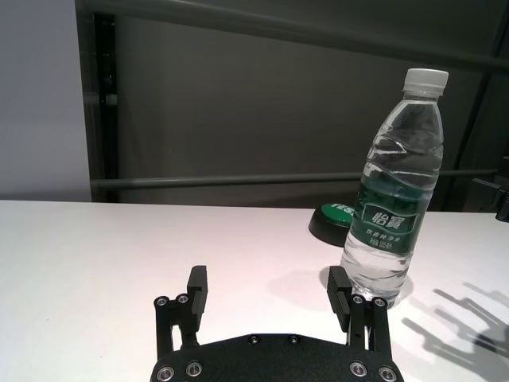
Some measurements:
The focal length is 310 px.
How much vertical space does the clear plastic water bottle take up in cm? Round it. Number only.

22

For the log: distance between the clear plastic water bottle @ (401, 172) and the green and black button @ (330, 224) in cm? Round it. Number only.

18

